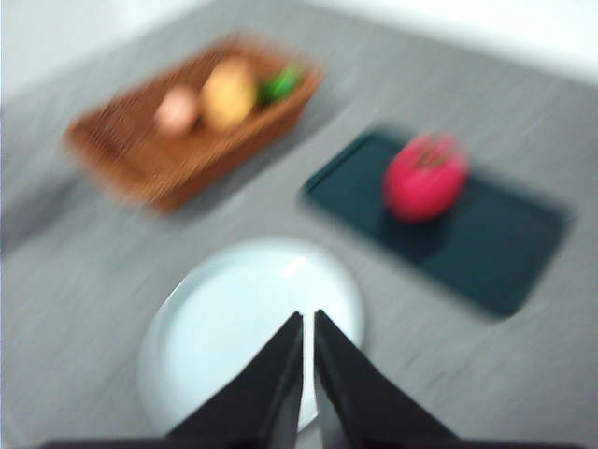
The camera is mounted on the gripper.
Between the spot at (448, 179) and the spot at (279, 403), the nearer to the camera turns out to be the spot at (279, 403).
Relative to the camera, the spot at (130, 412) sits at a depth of 35.3 centimetres.
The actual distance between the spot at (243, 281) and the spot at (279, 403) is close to 35.2 centimetres.
